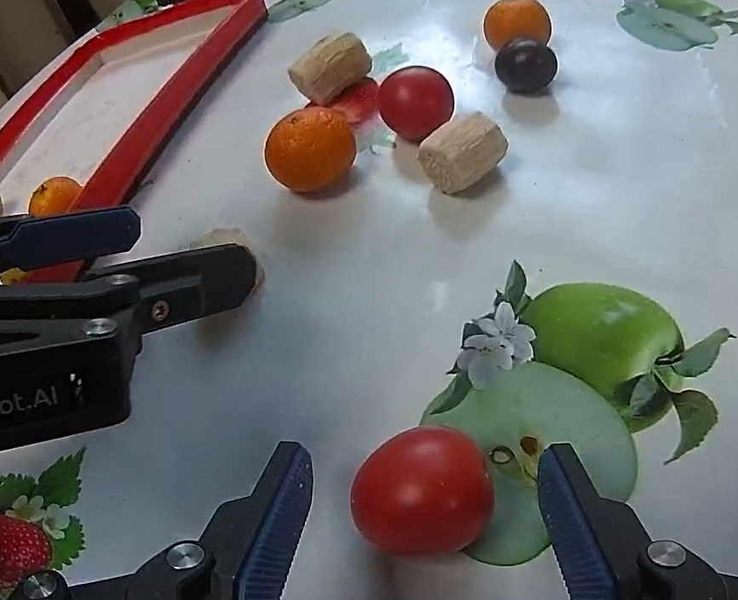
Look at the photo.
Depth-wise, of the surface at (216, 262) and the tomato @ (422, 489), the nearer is the tomato @ (422, 489).
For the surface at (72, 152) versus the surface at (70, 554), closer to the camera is the surface at (70, 554).
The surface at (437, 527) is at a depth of 0.10 meters.
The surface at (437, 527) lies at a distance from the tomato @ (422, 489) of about 0.01 meters.
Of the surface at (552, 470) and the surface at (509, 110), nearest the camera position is the surface at (552, 470).
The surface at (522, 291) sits 0.16 meters from the camera.
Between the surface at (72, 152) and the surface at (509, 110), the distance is 0.29 meters.
